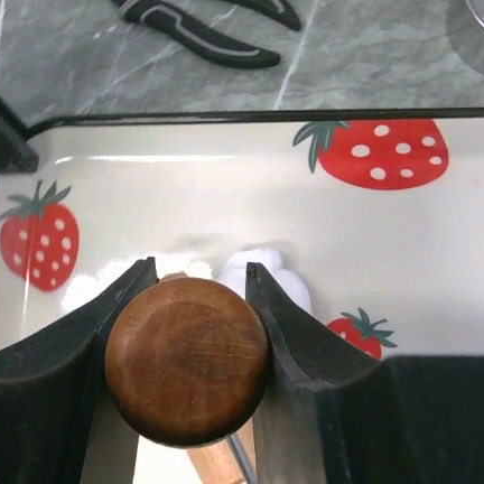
Does a 6.5 cm opening suffice to grasp the wooden roller near (187, 343) across its width? Return a boolean.
true

Between the strawberry plate and the wooden roller near (187, 343), which is further from where the shot was taken?
the strawberry plate

Please determine how far apart the wooden roller near (187, 343) and the strawberry plate near (472, 229) are. Answer in centimetres.
~21.8 cm

